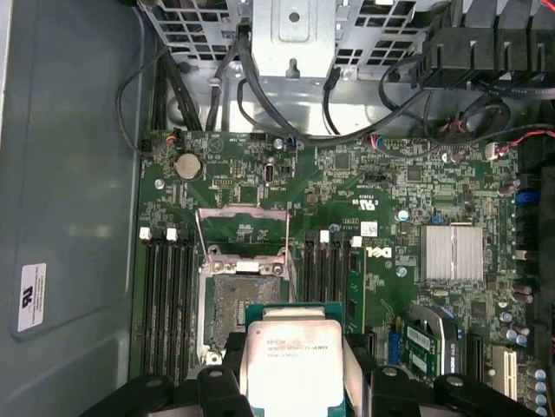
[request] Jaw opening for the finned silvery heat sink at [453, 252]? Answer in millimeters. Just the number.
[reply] 46
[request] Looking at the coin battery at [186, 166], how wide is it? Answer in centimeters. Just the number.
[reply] 2
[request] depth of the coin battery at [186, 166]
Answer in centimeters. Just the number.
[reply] 27
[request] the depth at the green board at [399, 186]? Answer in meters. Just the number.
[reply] 0.27
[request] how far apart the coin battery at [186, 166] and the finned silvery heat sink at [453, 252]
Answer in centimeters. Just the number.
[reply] 22
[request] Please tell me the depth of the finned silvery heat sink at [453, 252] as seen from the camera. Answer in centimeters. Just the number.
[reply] 26
